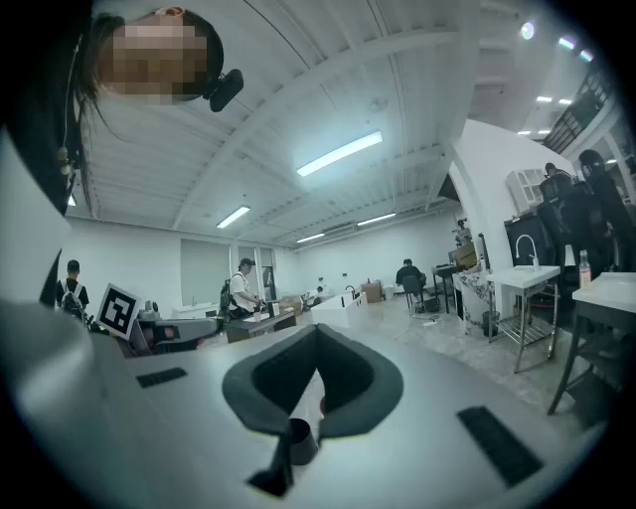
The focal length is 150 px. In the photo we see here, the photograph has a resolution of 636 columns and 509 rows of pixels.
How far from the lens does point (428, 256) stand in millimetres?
4118

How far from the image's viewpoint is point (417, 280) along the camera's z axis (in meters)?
2.802

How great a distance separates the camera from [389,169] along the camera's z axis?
2232mm

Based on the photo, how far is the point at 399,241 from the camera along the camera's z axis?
461.4 centimetres

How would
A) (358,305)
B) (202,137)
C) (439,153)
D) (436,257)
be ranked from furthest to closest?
(436,257) → (358,305) → (439,153) → (202,137)

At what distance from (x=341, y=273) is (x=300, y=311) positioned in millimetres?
2033

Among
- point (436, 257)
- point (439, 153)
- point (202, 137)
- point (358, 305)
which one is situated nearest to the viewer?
point (202, 137)

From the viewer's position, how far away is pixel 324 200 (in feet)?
11.335

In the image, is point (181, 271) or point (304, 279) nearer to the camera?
point (181, 271)

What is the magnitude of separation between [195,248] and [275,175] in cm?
300.7

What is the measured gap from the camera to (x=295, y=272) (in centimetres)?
605.8

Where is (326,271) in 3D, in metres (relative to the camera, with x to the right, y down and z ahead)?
(0.420, 0.761, 5.817)

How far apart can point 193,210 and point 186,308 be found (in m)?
2.214

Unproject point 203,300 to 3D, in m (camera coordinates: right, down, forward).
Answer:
(-2.904, 1.247, 3.239)

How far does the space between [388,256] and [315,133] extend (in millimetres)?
4338

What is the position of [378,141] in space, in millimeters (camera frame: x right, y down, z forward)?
(724, -1287, 1430)

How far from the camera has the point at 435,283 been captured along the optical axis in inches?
116.19

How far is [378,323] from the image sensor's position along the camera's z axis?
8.782 ft

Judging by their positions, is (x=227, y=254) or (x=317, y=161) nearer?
(x=317, y=161)

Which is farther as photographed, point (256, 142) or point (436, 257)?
point (436, 257)

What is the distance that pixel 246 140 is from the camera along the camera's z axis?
1.518 meters

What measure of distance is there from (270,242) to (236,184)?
10.487ft

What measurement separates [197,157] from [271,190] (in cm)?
141.0
